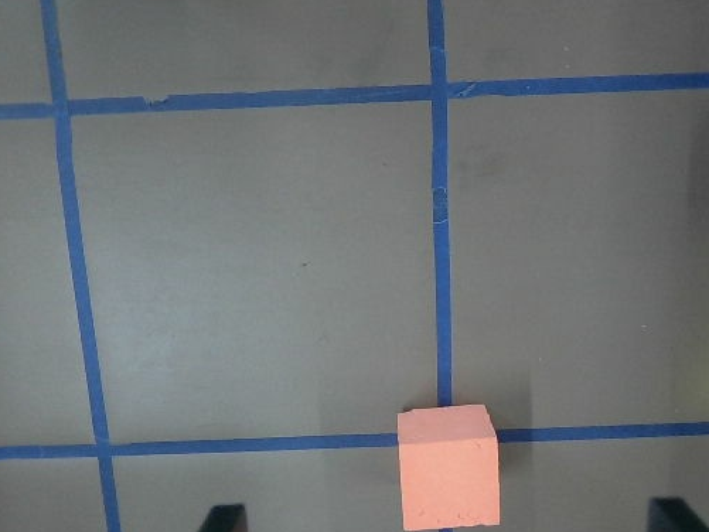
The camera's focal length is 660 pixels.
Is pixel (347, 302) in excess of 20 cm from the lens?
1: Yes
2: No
1: Yes
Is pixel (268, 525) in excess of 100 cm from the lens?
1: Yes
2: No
2: No
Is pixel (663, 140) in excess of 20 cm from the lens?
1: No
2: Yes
2: Yes
